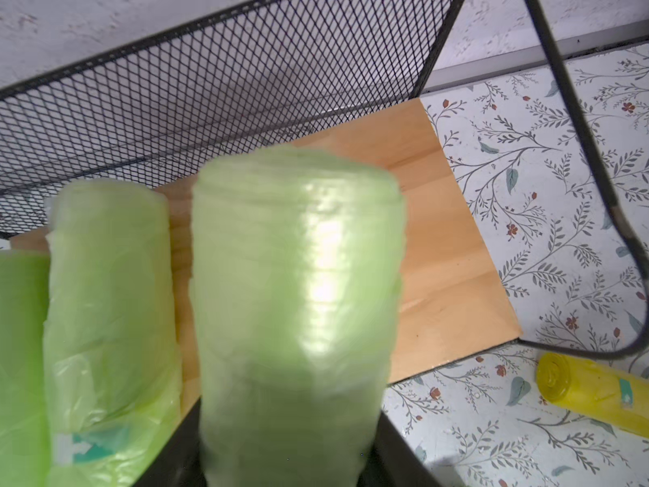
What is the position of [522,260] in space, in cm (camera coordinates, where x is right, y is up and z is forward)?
(22.3, -1.8, 34.3)

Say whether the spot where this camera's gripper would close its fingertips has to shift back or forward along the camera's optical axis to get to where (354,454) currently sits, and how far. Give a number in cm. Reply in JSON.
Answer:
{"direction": "back", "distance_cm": 3.3}

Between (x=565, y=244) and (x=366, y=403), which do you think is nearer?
(x=366, y=403)

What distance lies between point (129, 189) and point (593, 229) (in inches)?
18.23

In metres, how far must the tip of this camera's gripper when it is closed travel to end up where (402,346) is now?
0.08

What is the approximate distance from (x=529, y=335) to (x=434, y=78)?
0.32 metres

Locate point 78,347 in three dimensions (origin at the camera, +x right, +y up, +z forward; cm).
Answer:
(-10.0, -4.0, 9.9)

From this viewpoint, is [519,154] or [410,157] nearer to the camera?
[410,157]

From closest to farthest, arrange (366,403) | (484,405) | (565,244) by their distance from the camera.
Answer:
(366,403) < (484,405) < (565,244)

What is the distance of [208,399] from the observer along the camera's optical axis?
0.202 ft

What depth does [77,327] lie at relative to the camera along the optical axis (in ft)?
0.33

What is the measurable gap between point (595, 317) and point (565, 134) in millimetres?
203

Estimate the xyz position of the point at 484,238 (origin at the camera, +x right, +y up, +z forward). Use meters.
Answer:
(0.184, 0.005, 0.344)

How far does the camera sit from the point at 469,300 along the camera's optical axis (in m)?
0.16

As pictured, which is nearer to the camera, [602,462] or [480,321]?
[480,321]

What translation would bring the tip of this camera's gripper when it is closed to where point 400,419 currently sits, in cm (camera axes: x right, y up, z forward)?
(9.2, -12.7, 21.2)

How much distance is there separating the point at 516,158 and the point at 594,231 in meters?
0.11

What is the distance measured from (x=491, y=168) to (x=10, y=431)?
1.487 feet

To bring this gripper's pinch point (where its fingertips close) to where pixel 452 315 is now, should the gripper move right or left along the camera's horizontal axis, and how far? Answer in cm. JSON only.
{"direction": "right", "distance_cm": 8.0}

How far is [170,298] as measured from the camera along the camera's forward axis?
13.3 cm

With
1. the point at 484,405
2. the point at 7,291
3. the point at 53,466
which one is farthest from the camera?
the point at 484,405

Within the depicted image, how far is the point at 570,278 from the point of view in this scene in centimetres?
34.4

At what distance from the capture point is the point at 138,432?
0.10 m

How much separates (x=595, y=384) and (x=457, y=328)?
0.782 feet

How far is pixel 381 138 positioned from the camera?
0.17 meters

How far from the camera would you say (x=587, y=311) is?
0.34 m

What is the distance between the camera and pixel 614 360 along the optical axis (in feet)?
1.09
